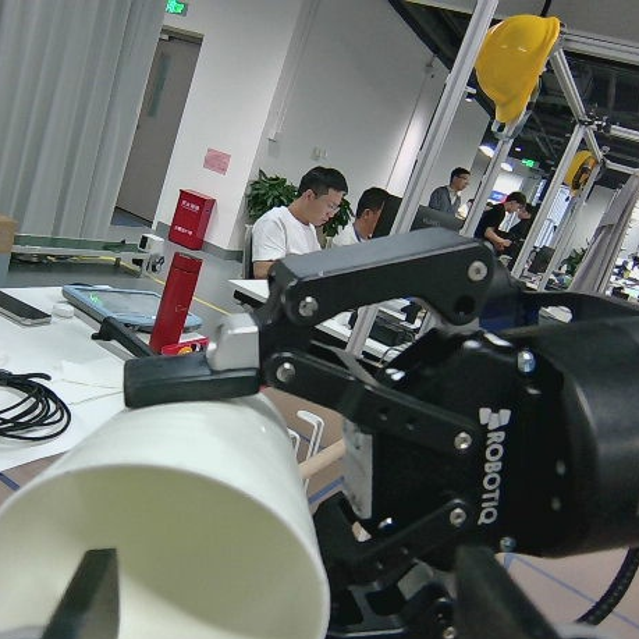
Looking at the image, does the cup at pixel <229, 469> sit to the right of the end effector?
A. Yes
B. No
B
